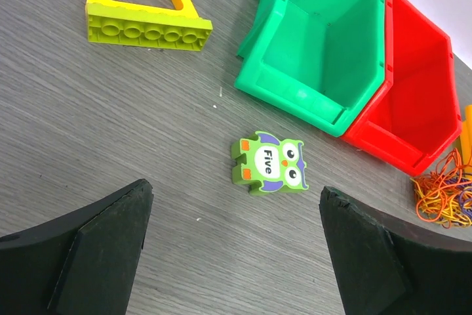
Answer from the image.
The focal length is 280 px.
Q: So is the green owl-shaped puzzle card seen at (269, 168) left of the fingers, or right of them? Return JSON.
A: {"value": "right"}
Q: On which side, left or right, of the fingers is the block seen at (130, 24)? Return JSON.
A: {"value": "left"}
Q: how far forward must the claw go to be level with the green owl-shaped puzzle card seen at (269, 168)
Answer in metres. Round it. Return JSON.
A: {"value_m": 0.07}
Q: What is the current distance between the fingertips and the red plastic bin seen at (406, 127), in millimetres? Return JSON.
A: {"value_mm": 296}
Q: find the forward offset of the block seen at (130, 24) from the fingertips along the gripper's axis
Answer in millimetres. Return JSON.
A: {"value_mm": 135}
